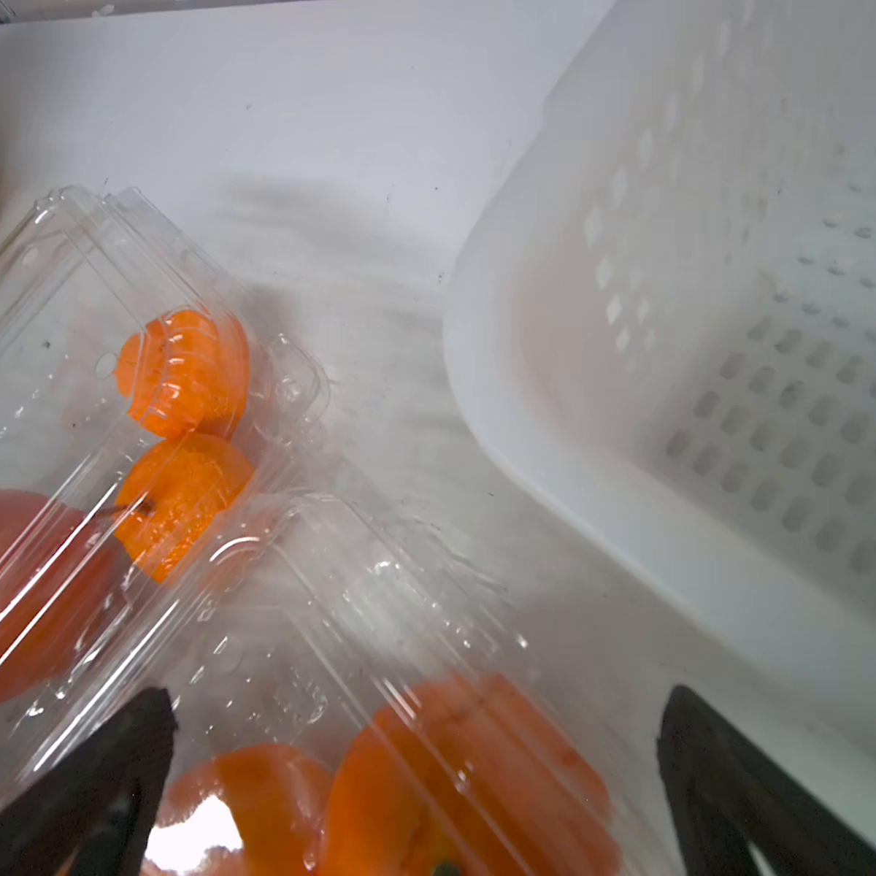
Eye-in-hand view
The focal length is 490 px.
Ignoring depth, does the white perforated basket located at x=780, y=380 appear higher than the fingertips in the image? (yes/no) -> yes
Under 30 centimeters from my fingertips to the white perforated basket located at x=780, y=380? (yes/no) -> yes
